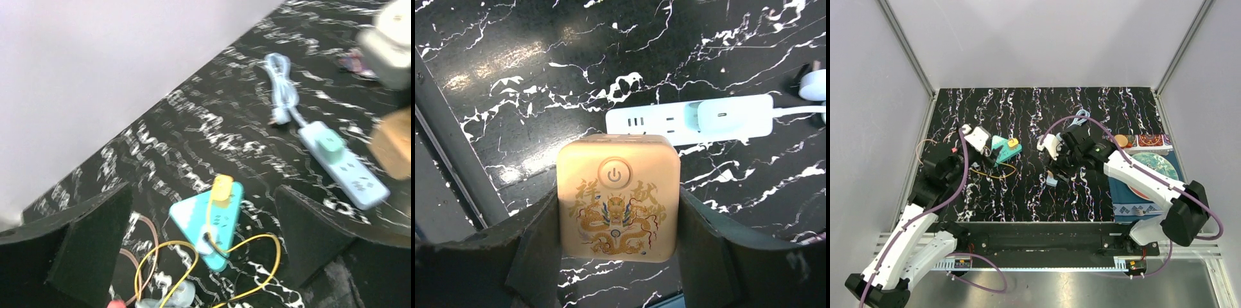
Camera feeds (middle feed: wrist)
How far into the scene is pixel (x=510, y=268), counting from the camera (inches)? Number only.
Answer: 2.6
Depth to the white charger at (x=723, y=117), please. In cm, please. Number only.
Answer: 21.5
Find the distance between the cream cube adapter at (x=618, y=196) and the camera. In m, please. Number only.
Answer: 0.111
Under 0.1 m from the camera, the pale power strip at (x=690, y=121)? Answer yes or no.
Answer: no
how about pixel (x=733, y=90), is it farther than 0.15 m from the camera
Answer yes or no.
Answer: yes
